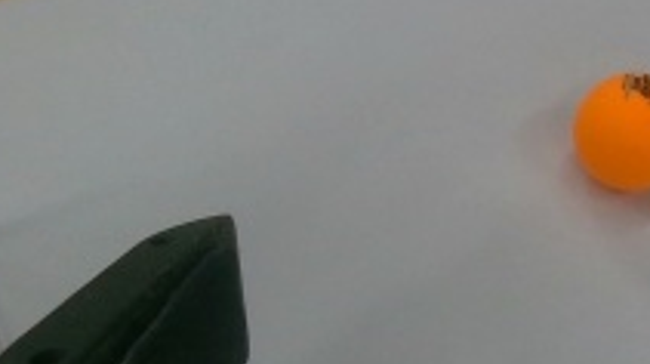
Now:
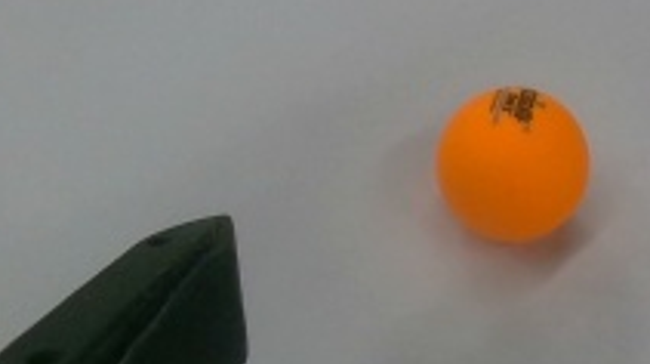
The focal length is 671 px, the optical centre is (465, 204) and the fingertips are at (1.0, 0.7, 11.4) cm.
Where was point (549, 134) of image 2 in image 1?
out of view
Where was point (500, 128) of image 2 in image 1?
[630, 101]
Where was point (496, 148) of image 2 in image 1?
[626, 116]
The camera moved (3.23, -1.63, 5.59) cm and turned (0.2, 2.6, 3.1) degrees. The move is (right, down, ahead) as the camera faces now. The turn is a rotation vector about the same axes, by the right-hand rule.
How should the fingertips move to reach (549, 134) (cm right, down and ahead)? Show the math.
Same point in image 1: out of view, so can't triangulate
Depth by eye ≈ 16.0 cm
Right of the camera = (x - centre x) × depth / focal length = (549 - 465) × 16.0 / 671 = 2.0 cm
Down from the camera = (y - centre y) × depth / focal length = (134 - 204) × 16.0 / 671 = -1.7 cm
Offset = (right, down, depth) - fingertips = (2.0, -1.7, 16.0) - (1.0, 0.7, 11.4) = (1.0, -2.4, 4.6) cm
Would the fingertips close on that exact spot? no
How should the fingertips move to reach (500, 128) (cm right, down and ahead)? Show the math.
Same point in image 1: (630, 101)
Lens distortion: small
With the camera's turn undone = (630, 101) rotated by (-0.2, -2.6, -3.1) degrees = (592, 97)
Disparity in x = 592 - 500 = 92 px
Pixels from centre = 592 - 465 = 127 px
Depth = (focal length × move right - pixels from centre × move ahead) / disparity = (671 × 3.23 - 127 × 5.59) / 92 = (2167.33 - 709.93) / 92 = 1457.4 / 92 = 15.8 cm
Right of the camera = (x - centre x) × depth / focal length = (500 - 465) × 15.8 / 671 = 0.8 cm
Down from the camera = (y - centre y) × depth / focal length = (128 - 204) × 15.8 / 671 = -1.8 cm
Offset = (right, down, depth) - fingertips = (0.8, -1.8, 15.8) - (1.0, 0.7, 11.4) = (-0.2, -2.5, 4.4) cm
Would the fingertips close on that exact spot? no
